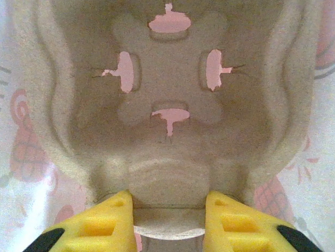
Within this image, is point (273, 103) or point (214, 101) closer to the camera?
point (273, 103)

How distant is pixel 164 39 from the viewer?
4.31 inches

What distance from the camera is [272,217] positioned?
0.068 meters

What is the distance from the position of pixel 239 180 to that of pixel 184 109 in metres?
0.047

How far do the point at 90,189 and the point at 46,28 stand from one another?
0.064 metres

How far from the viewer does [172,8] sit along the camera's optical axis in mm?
98

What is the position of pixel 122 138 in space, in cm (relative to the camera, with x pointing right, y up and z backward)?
(-2.2, -0.6, -10.1)

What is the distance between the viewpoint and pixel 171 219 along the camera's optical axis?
0.289 ft

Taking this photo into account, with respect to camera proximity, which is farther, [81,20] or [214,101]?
[214,101]

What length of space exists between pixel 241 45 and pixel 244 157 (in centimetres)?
4.8

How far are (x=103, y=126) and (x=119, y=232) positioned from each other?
0.053 m

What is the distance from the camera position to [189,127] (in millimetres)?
107

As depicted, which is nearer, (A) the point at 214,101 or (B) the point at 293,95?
(B) the point at 293,95

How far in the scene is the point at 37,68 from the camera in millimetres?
78

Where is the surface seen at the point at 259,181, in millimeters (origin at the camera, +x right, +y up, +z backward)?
(37, -22, -85)

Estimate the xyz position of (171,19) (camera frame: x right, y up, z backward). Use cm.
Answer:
(0.2, 5.3, -10.5)

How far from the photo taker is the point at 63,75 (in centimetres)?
8.1

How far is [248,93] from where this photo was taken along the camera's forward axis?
0.090 metres

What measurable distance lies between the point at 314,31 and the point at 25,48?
0.101 metres

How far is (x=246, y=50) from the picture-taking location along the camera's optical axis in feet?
0.292
